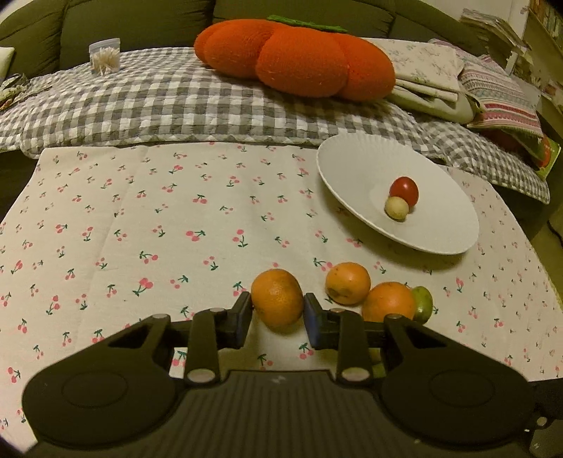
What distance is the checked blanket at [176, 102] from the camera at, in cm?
30.5 cm.

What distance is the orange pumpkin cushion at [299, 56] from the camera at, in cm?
28.2 cm.

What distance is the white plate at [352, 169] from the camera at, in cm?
30.3 cm.

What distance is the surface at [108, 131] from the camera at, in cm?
28.4 cm.

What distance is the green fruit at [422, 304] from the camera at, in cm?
18.6 cm.

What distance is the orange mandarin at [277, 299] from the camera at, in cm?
14.5 cm.

